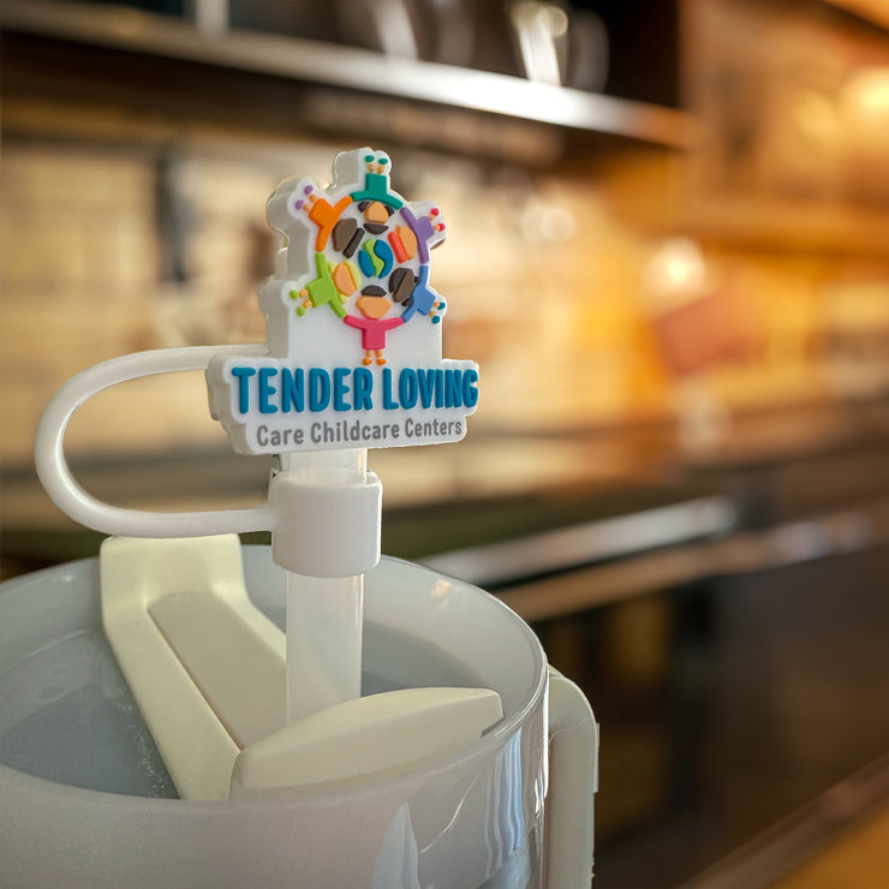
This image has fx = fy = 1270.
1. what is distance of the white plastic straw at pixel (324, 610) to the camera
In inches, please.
Around 7.2in
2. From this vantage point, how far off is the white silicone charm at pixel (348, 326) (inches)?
Around 6.7in
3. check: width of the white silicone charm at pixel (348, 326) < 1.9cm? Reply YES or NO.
NO
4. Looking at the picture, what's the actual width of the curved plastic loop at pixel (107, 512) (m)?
Around 0.025m
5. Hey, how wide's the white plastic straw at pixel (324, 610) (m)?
Around 0.010m
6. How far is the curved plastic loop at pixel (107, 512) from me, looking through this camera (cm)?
Around 16.1cm
